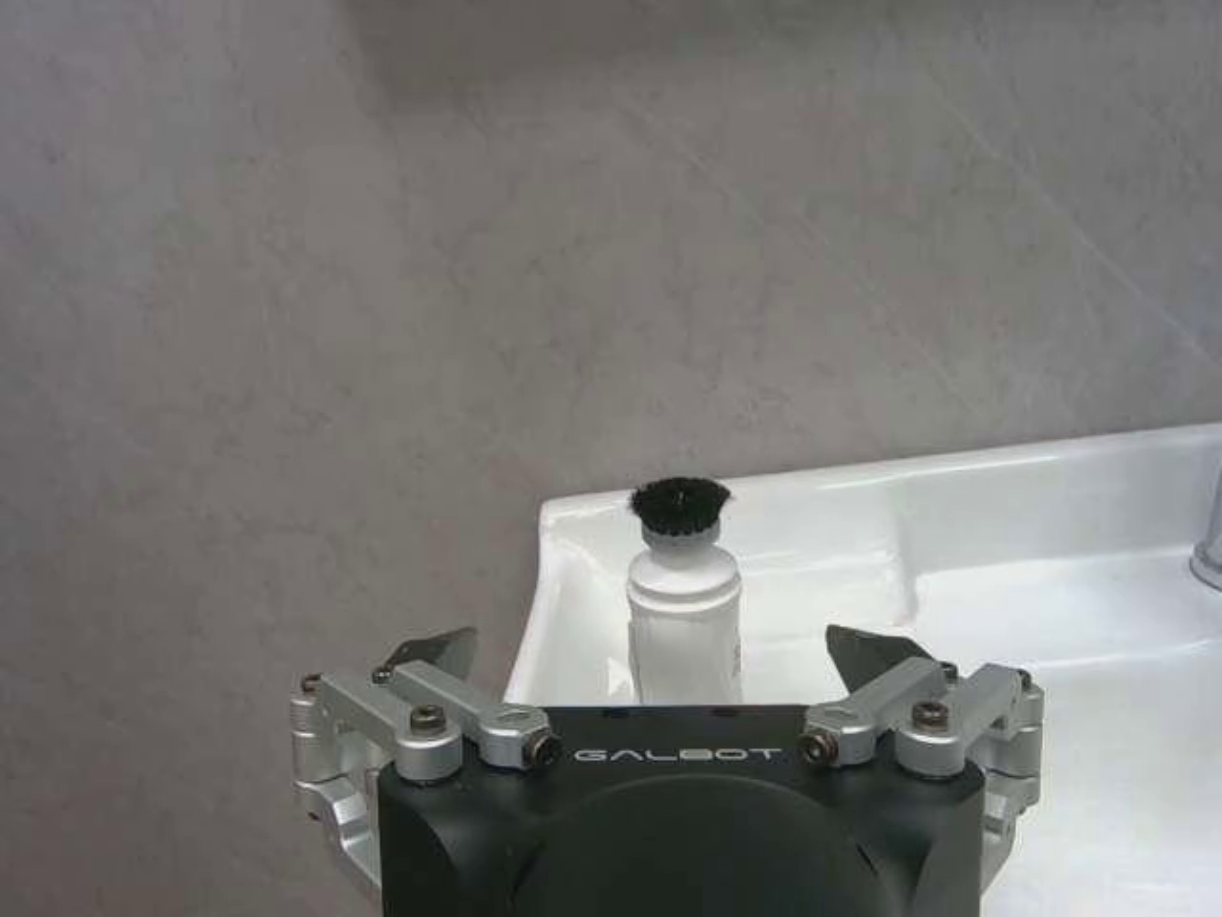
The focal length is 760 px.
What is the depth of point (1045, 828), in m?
0.35
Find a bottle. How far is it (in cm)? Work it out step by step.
Location: (684, 614)
Edges: (627, 590), (741, 590)
Size in the image = 741 - 627 = 114 px
True size ≈ 3.8 cm
Distance = focal length · true size / size in the image = 760 · 3.8 / 114 = 25.3 cm
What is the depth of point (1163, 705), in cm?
36.6
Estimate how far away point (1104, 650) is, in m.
0.38
